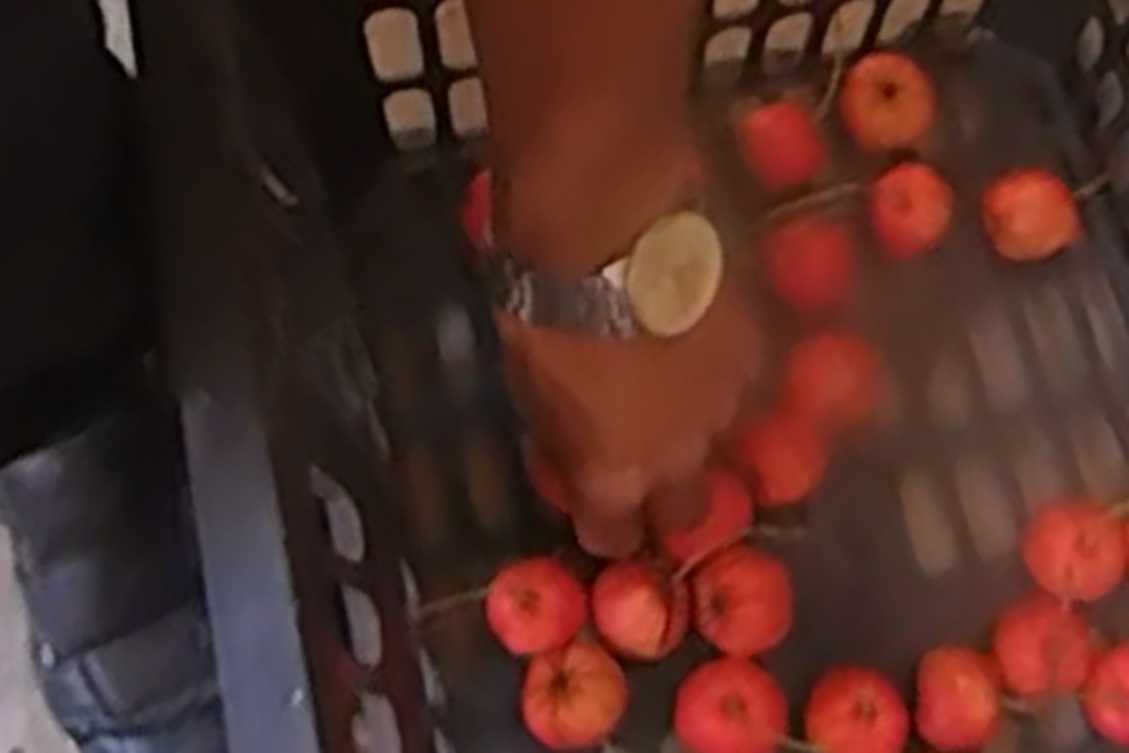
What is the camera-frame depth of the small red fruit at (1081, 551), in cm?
55.9
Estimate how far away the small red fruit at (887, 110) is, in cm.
60.8
